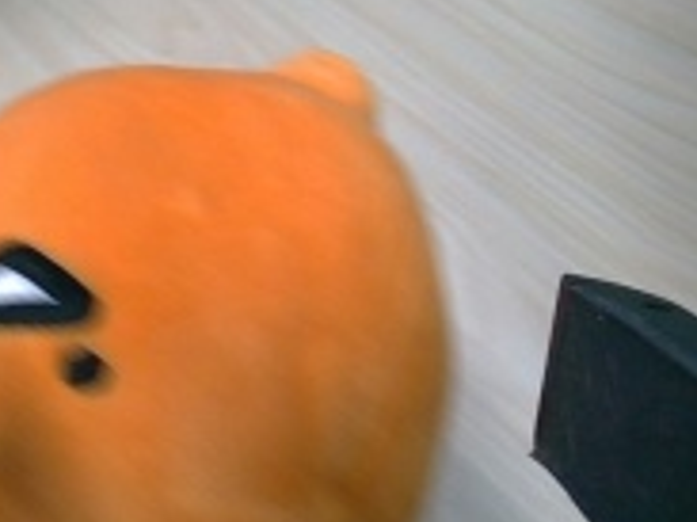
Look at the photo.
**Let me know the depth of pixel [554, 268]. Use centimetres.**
27.3cm

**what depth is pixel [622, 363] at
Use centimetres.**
9.4cm

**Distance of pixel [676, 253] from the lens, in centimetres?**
28.2cm

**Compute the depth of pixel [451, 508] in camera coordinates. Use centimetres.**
21.4cm

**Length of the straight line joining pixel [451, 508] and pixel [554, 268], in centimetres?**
9.1cm

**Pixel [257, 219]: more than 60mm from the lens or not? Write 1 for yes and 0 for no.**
1

